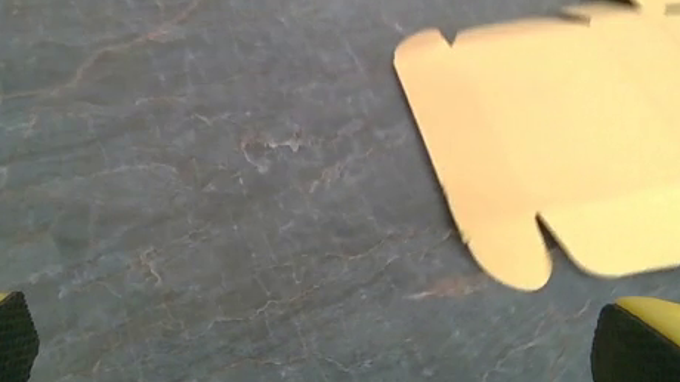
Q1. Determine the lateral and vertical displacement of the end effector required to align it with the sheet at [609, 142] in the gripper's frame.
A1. right 17.0 cm, down 9.1 cm

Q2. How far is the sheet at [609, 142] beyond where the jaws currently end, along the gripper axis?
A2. 22.5 cm

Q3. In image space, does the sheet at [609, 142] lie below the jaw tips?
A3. no

